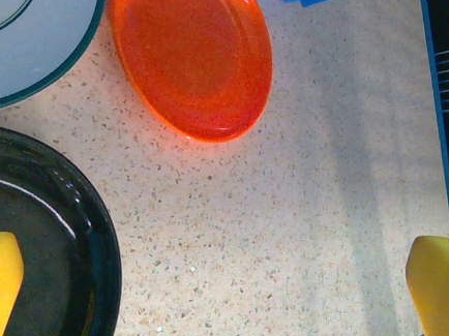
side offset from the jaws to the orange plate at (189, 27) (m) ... 0.018 left
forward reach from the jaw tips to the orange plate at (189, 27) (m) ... 0.222
